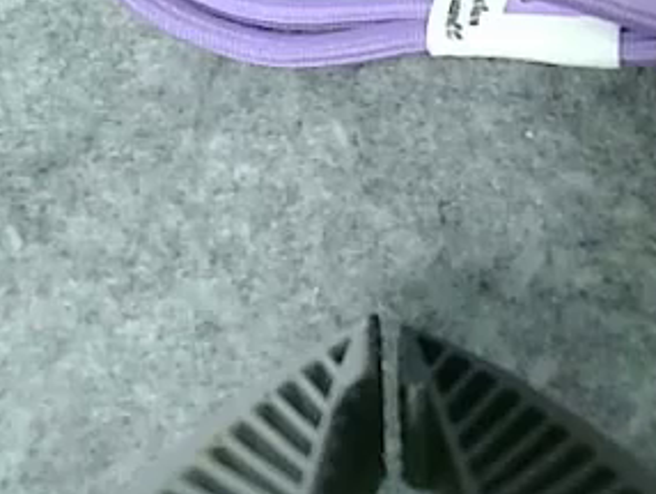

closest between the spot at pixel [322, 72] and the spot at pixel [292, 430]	the spot at pixel [292, 430]
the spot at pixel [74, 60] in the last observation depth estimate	17.2 cm
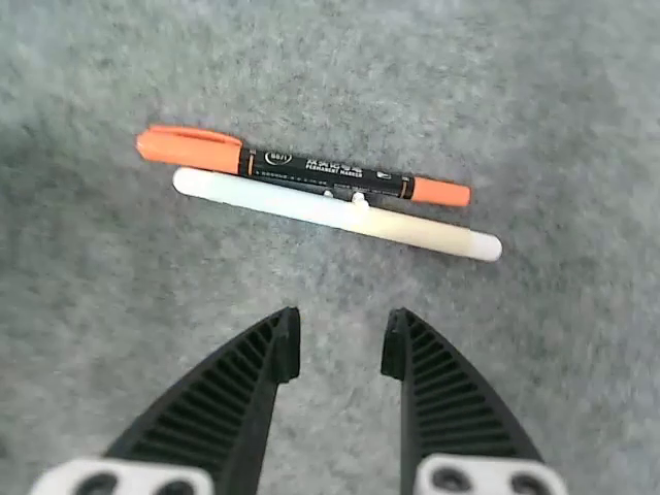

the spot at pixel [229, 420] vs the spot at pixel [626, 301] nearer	the spot at pixel [229, 420]
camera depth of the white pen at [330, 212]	19.9 cm
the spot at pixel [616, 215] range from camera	22.2 cm
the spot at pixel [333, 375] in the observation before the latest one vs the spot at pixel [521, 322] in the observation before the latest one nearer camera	the spot at pixel [333, 375] in the observation before the latest one
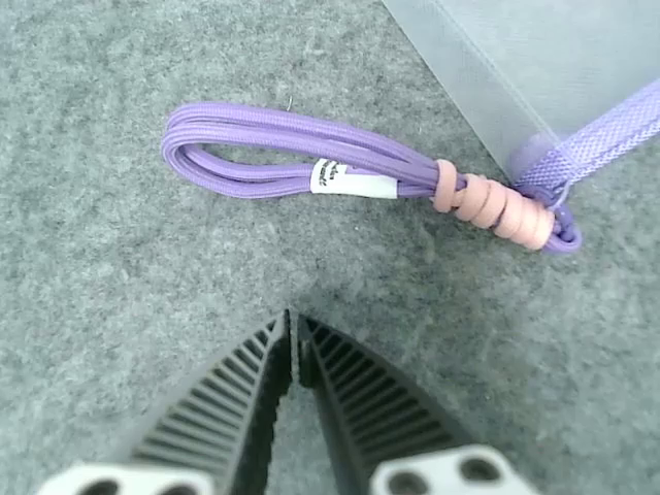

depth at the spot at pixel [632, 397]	14.8 cm
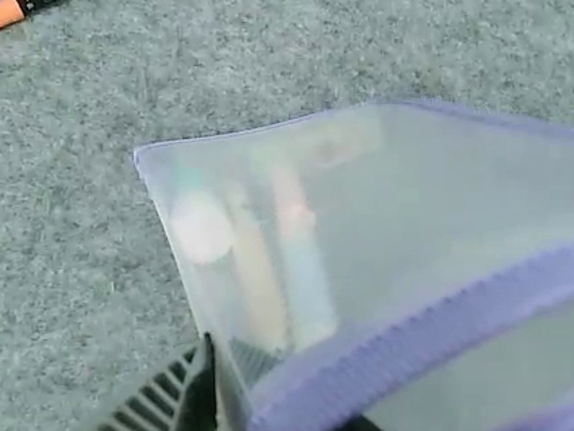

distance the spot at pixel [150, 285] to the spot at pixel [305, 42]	14.2 cm
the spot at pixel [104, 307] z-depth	26.4 cm
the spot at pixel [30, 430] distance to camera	24.8 cm
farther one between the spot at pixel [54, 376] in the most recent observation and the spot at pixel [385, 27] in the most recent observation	the spot at pixel [385, 27] in the most recent observation
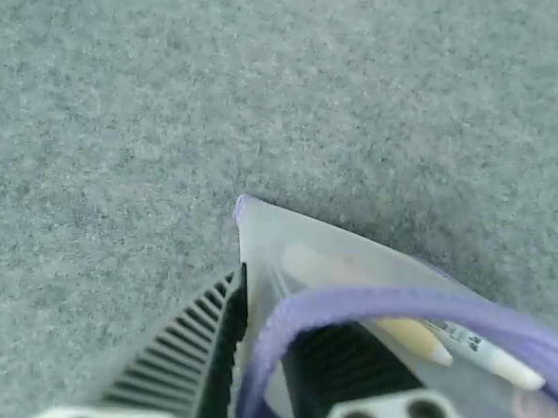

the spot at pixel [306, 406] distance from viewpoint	8.7 cm
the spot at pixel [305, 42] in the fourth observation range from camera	31.0 cm
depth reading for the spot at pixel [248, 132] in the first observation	16.6 cm
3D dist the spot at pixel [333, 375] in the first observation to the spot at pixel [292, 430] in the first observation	1.2 cm
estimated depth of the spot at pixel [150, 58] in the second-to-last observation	29.1 cm
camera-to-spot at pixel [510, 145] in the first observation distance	16.0 cm
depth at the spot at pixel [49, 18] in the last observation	31.8 cm
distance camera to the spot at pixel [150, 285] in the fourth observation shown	27.0 cm
